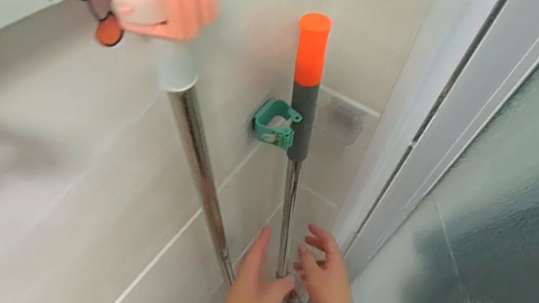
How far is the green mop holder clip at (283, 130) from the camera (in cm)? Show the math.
Opposite edges: (252, 117), (294, 133)
Actual span ≈ 5.1 cm
Span in the image = sqrt((294 - 252)^2 + (133 - 117)^2) = 45 px
Focal length ≈ 350 px
Depth = focal length * actual span / span in the image = 350 * 5.1 / 45 = 39.7 cm
